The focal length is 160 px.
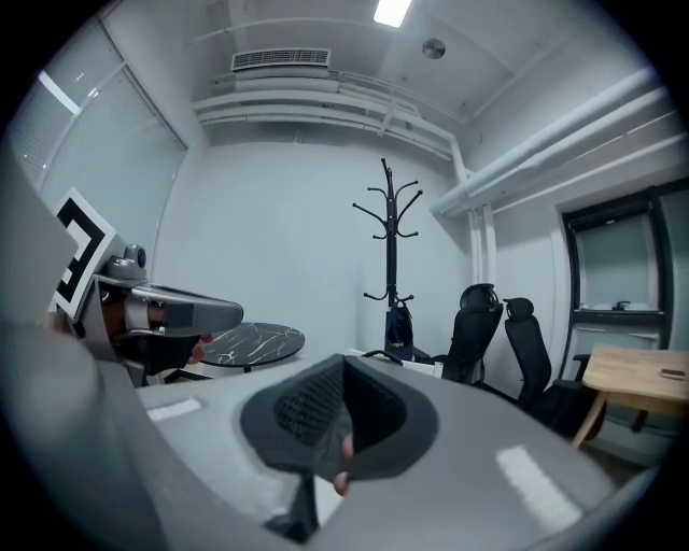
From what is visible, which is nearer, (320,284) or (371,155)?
(320,284)

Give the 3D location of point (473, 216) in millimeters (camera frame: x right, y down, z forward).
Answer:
(1397, -636, 1466)

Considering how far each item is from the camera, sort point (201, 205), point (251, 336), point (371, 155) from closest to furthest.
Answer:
point (251, 336) → point (201, 205) → point (371, 155)

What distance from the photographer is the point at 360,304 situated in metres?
1.499

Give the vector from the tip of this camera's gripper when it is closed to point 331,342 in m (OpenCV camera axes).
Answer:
(-0.130, 0.575, 1.325)

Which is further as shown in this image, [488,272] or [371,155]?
[371,155]

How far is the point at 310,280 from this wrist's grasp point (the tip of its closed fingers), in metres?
1.354

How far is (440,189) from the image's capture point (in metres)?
1.785

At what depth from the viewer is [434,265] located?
5.523 feet

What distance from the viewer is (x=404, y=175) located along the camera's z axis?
66.57 inches

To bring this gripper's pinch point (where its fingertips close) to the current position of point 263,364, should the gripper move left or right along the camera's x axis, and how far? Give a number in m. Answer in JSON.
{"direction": "left", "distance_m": 0.375}

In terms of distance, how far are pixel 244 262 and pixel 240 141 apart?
1439 millimetres

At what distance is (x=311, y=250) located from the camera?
144.1cm

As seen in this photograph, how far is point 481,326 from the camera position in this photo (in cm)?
84.4

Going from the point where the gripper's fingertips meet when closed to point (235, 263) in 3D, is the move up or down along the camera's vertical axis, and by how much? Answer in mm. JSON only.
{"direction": "up", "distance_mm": 158}

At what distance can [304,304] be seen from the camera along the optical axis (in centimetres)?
140.4

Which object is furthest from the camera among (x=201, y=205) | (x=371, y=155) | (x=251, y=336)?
(x=371, y=155)

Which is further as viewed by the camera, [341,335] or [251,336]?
[341,335]

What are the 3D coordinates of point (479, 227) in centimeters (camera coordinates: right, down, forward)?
(142.8, -50.4, 141.8)

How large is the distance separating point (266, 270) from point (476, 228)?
7.048 feet

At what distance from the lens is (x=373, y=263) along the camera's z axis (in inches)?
60.86

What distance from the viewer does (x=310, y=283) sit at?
1423mm

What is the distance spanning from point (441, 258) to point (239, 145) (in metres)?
2.649

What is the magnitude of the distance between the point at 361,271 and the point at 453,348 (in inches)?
38.47

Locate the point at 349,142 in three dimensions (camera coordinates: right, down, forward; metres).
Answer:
(0.040, -1.538, 1.588)

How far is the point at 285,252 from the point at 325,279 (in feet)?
1.416

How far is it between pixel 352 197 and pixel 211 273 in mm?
1547
